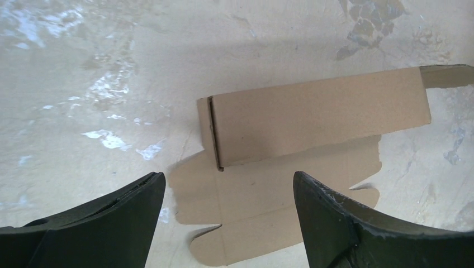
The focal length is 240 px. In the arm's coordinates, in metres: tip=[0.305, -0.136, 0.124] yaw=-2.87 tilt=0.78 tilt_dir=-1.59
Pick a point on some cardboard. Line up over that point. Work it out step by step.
Cardboard: pixel (265, 123)
Where the gripper would land: (204, 150)
Offset right in the picture ≈ 0.029 m
Offset up in the picture ≈ 0.032 m
Picture right, in the arm's axes = (cos(yaw), sin(yaw)) = (cos(-2.87), sin(-2.87)) = (-0.963, -0.268)
Picture up, in the arm's axes = (-sin(yaw), cos(yaw)) = (0.268, -0.963)
Move = offset right × picture right + offset up × picture up = 0.029 × (-0.963, -0.268) + 0.032 × (0.268, -0.963) = (-0.019, -0.039) m
New position = tip + move = (0.305, -0.136) + (-0.019, -0.039) = (0.286, -0.175) m
Distance to move = √((-0.019)² + (-0.039)²) = 0.043 m
Lined up before moving (within 0.02 m)? 0.043 ≥ 0.02, so no
